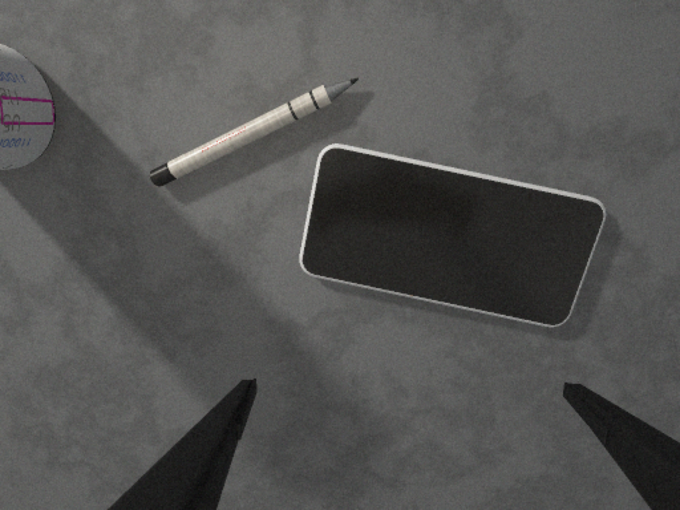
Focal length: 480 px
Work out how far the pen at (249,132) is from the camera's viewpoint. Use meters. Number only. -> 0.248
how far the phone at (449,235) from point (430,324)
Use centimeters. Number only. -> 5.7
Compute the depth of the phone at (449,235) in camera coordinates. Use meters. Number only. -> 0.257
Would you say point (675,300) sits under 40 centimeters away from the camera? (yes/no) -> yes
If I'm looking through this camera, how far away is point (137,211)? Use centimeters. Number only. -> 27.4
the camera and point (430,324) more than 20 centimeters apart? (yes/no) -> yes
